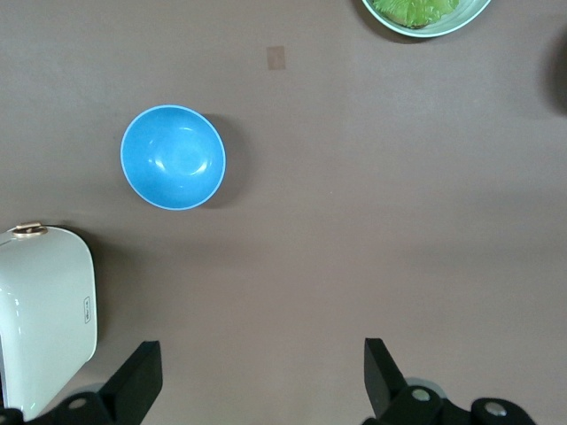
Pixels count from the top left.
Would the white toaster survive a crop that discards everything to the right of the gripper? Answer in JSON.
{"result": "yes"}
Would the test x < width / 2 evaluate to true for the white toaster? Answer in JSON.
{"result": "yes"}
